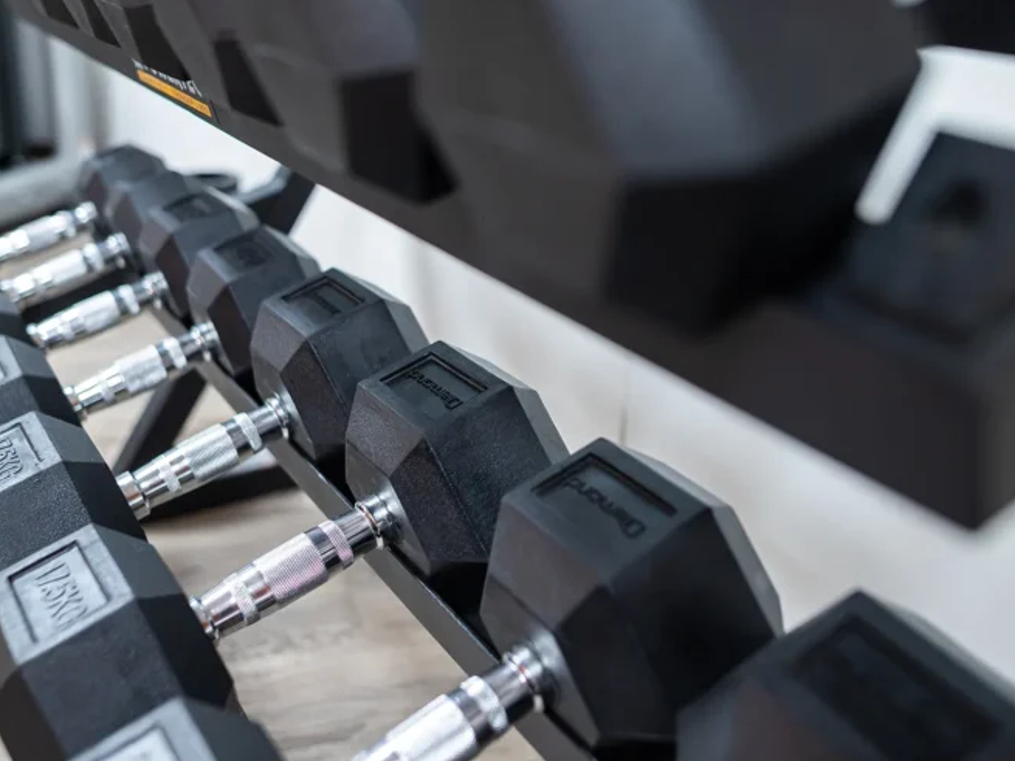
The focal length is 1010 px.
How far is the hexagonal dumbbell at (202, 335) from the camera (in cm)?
108.9
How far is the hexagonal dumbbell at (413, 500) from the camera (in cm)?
76.2
